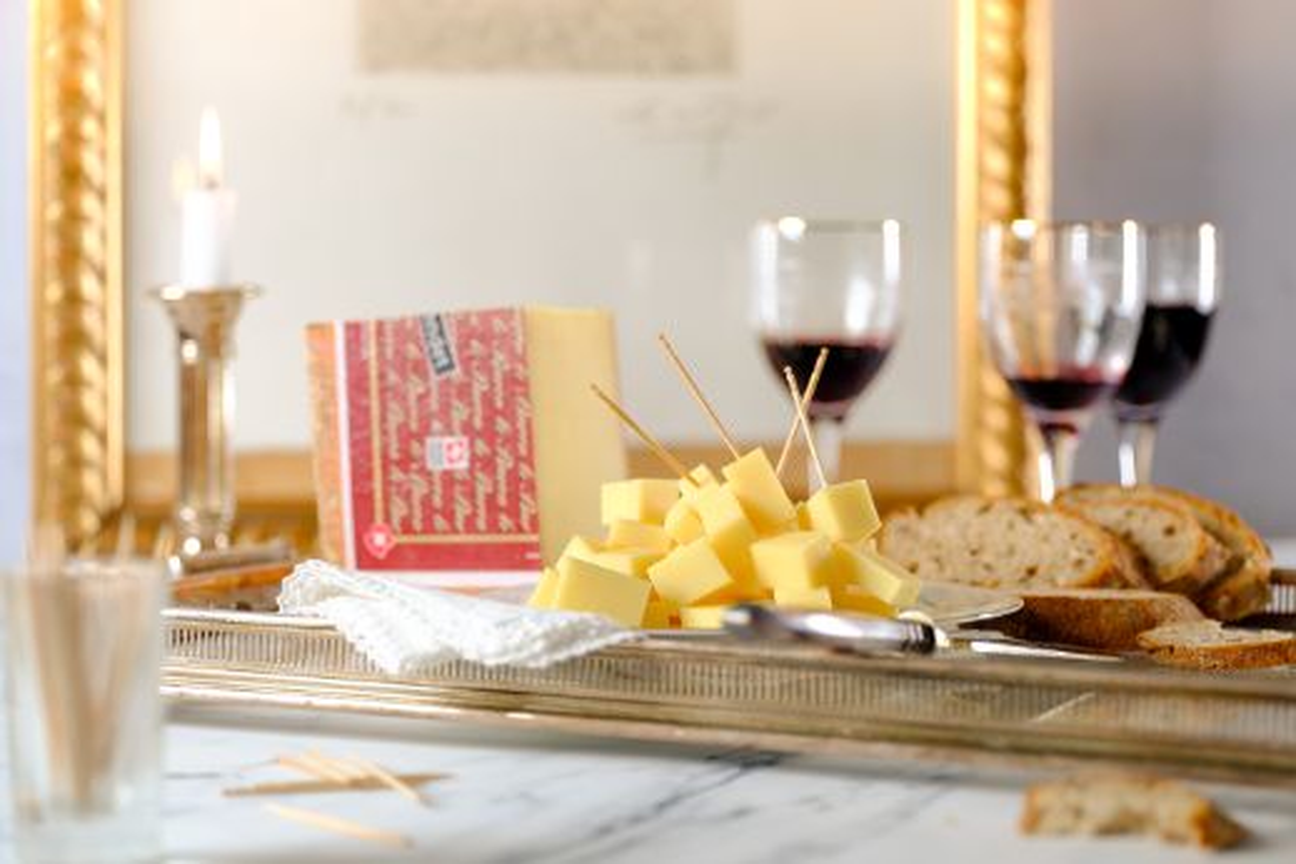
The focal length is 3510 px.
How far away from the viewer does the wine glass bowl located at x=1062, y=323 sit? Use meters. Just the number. 1.47
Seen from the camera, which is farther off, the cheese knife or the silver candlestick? silver candlestick
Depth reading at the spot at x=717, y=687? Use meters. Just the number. 1.04
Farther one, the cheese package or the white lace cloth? cheese package
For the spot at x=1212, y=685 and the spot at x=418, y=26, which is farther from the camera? spot at x=418, y=26
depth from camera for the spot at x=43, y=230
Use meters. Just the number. 1.74
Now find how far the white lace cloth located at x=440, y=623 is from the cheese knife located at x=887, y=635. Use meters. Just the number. 0.14
